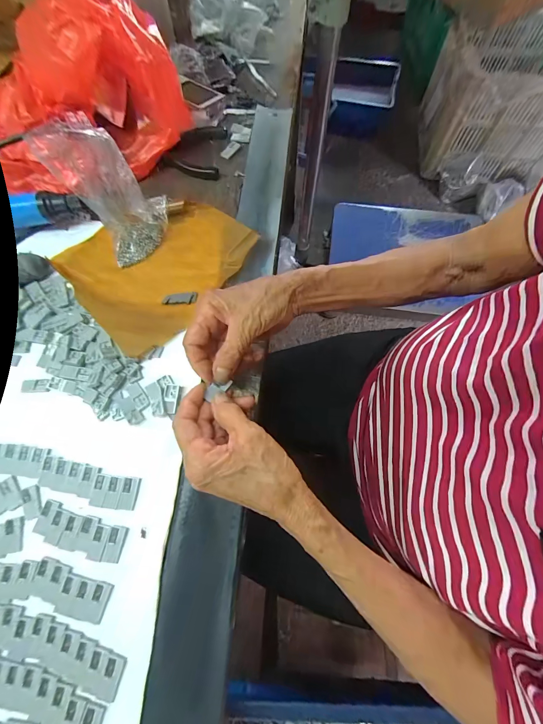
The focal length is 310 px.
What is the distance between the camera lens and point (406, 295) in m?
0.326

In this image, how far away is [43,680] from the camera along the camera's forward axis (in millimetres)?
234

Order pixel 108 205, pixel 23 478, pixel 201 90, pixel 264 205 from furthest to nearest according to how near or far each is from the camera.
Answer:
pixel 201 90 → pixel 264 205 → pixel 108 205 → pixel 23 478

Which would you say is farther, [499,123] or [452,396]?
[499,123]

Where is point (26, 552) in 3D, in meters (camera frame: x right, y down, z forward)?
(-0.211, 0.164, 0.265)

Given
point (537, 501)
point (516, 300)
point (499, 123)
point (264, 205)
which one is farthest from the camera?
point (499, 123)

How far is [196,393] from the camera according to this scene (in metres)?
0.252

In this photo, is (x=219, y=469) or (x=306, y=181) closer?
(x=219, y=469)

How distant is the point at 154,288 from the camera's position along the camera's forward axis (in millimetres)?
358

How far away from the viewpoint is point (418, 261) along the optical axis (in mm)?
311

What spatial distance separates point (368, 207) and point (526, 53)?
0.970 m

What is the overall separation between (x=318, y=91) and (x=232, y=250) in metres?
1.106

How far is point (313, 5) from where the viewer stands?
1.721 ft

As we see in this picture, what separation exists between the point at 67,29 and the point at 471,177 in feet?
4.624

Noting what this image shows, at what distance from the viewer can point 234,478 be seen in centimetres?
20.7

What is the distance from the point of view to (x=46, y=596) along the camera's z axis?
25.4 centimetres

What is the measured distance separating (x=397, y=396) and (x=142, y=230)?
34.6 cm

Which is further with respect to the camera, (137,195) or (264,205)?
(264,205)

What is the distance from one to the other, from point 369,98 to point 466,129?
0.514 m

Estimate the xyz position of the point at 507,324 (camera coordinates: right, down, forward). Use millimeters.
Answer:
(164, -26, 215)

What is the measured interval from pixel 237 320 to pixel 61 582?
0.857 ft

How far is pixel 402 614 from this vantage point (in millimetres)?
197

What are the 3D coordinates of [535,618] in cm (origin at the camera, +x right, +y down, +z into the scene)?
(14.0, 13.6, 16.3)
